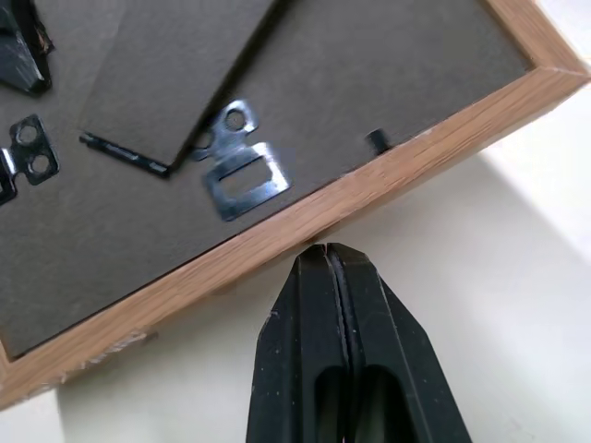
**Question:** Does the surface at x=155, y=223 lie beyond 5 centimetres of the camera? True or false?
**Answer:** True

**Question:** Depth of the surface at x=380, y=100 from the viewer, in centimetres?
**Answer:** 10.0 centimetres

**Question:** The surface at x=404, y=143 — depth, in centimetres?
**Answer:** 9.4 centimetres

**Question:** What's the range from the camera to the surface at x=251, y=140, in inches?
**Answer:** 4.1 inches

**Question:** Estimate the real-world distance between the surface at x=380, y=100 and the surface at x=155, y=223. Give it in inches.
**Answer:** 2.8 inches

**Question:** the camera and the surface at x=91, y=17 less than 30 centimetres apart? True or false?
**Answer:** True

